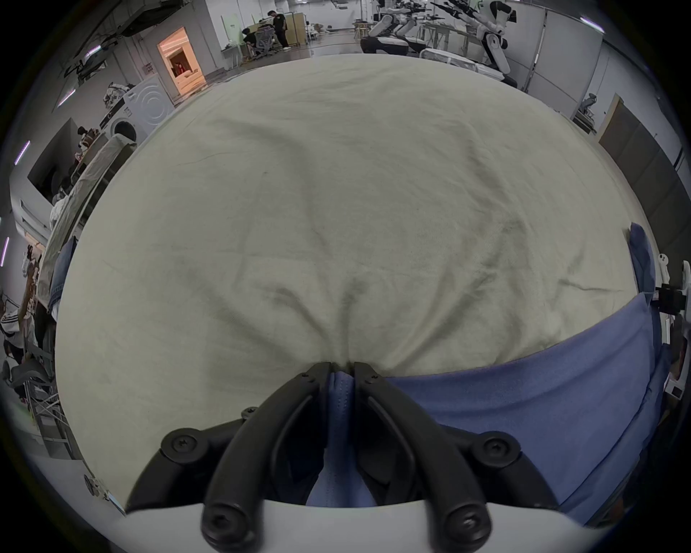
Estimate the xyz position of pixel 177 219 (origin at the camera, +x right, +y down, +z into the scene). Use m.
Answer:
(-0.153, -0.053, 0.140)

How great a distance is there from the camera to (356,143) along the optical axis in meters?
0.152

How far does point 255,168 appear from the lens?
147mm

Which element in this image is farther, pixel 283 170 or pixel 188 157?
pixel 188 157

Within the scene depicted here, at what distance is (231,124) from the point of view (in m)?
0.194

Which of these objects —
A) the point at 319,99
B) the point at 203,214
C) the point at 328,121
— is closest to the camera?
the point at 203,214

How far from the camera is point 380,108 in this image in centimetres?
17.2

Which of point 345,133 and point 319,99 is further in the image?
point 319,99

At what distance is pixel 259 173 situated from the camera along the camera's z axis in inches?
5.74

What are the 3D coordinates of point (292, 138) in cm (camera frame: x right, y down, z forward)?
(-4.9, -12.8, 15.7)

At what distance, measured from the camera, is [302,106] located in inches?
7.42

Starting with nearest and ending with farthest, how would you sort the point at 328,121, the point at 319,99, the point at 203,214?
the point at 203,214, the point at 328,121, the point at 319,99

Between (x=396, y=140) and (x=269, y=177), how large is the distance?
115 millimetres

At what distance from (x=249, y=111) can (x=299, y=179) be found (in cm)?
19.6

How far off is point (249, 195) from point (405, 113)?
0.179 metres

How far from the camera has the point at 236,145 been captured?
165mm

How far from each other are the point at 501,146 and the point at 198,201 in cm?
30.8

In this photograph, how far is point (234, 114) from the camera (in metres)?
0.210

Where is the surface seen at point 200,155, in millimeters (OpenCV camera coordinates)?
(-170, -143, 171)

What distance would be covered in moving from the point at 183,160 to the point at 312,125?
173 mm

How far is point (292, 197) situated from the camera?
0.463ft

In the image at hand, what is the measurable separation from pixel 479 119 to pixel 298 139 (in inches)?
8.67

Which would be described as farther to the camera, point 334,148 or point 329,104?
point 329,104
